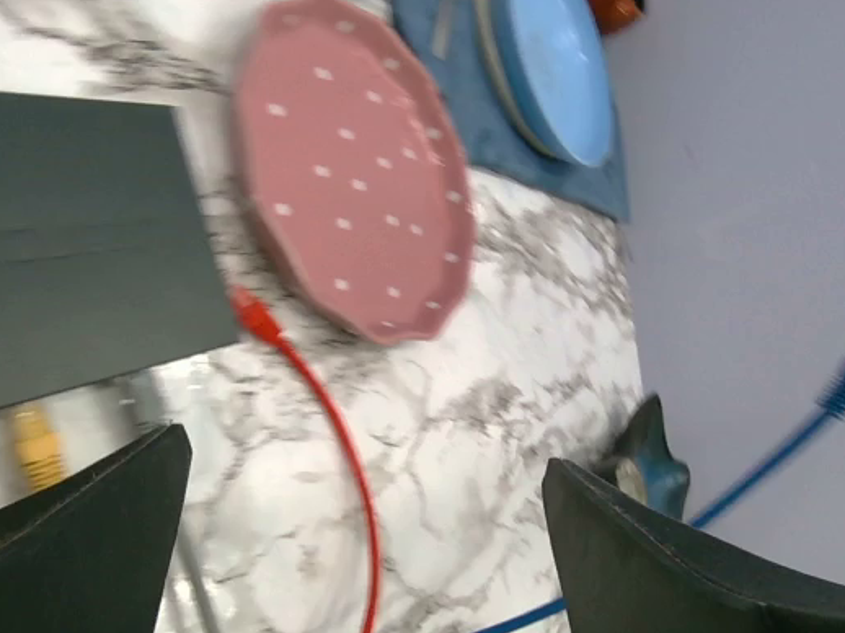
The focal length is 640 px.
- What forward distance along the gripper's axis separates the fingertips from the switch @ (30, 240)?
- 9.0 centimeters
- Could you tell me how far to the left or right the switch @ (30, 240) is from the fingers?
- left: 11.1 centimeters
